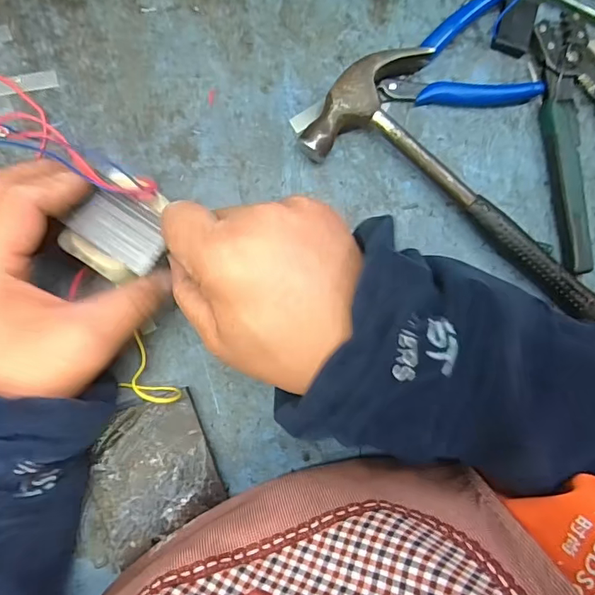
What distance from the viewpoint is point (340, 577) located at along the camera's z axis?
0.21 metres

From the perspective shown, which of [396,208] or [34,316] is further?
[396,208]

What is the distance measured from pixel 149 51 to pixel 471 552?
363 millimetres

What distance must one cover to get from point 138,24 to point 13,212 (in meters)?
0.19

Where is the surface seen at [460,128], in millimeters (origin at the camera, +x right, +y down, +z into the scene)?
(119, -122, 364)

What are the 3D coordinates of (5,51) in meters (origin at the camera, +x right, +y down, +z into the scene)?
(-0.195, -0.163, 0.333)

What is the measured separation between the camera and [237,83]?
0.35 meters

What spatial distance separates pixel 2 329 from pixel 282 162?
20.9 cm

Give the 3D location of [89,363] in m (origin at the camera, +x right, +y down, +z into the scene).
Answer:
(-0.111, 0.036, 0.254)

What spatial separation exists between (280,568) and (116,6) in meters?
0.37

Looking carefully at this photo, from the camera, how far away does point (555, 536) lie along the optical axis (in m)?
0.20

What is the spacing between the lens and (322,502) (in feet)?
0.81

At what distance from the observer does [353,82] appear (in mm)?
330

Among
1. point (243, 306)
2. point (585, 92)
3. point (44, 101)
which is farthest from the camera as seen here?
point (585, 92)

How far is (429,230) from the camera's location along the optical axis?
358 millimetres

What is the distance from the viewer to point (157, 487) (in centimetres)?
30.6

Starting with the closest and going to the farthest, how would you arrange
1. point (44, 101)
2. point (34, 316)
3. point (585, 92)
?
point (34, 316) → point (44, 101) → point (585, 92)

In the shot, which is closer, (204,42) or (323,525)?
(323,525)

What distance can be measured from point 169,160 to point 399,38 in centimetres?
18.8

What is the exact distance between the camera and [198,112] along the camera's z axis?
0.34 meters

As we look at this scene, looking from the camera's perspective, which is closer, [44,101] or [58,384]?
[58,384]

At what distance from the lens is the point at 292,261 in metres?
0.21

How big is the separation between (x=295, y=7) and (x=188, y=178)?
0.475ft
